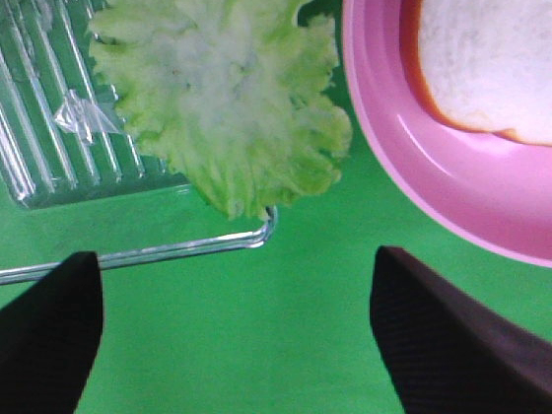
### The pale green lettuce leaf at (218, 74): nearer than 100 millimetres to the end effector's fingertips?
Yes

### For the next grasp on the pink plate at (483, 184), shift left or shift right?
Going by the photo, right.

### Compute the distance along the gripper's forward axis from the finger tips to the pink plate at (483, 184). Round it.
I'd say 8 centimetres.

